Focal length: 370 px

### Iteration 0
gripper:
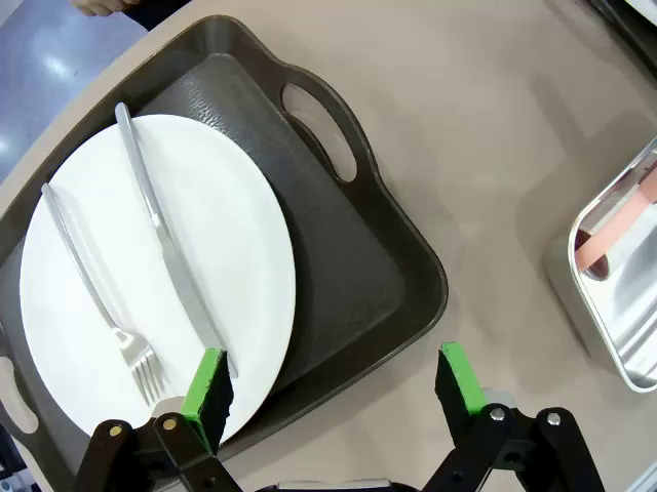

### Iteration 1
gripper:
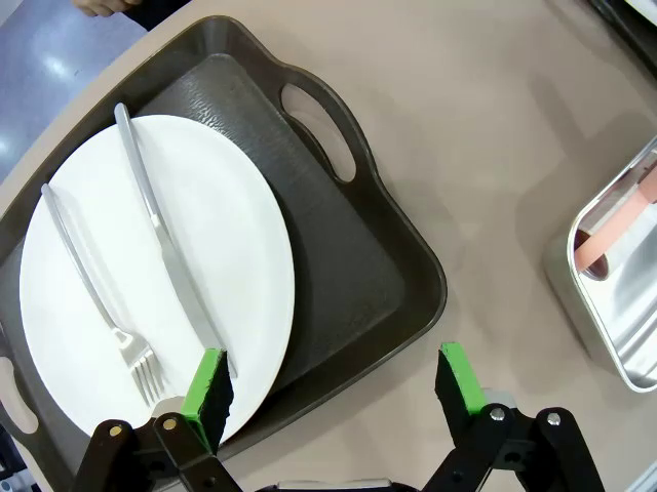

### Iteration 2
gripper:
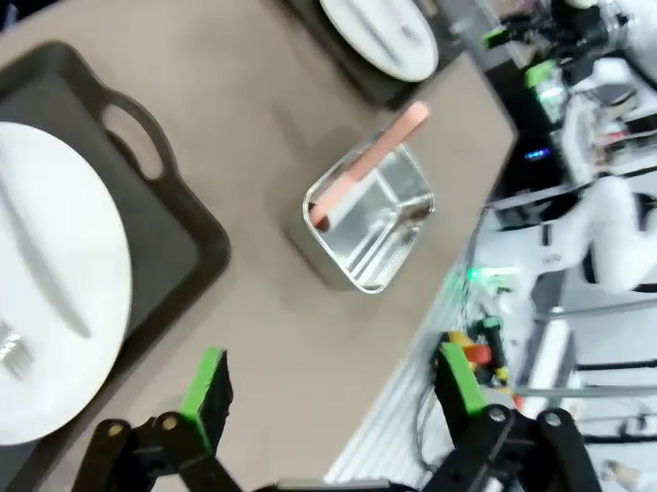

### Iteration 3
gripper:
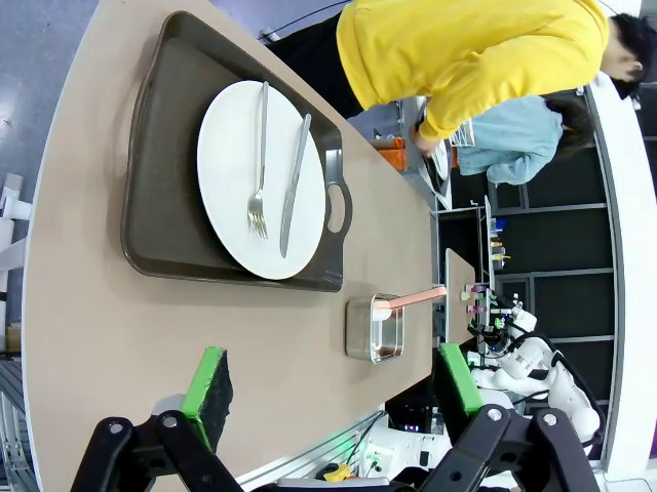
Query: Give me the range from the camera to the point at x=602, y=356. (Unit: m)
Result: Around 3.400 m.
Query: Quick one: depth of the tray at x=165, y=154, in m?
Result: Looks like 0.342 m.
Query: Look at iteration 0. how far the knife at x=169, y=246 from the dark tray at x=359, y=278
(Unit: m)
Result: Straight line: 0.129 m.
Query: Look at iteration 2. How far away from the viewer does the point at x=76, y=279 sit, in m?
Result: The point at x=76, y=279 sits about 0.246 m away.
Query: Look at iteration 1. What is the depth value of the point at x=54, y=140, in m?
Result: About 0.287 m.
